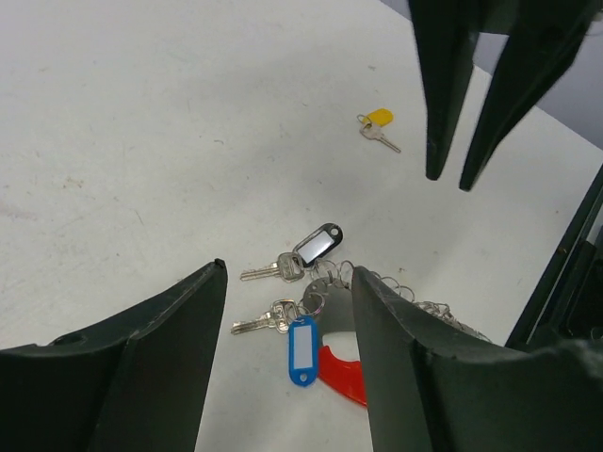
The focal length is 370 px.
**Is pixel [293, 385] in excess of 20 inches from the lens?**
No.

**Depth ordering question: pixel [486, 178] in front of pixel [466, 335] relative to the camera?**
No.

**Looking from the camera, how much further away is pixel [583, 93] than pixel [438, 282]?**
8.7 inches.

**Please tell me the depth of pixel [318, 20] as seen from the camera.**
21.7 inches.

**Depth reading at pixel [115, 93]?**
14.7 inches.

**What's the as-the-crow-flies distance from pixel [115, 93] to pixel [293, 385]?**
12.9 inches.

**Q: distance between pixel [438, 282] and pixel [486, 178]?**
6.9 inches.

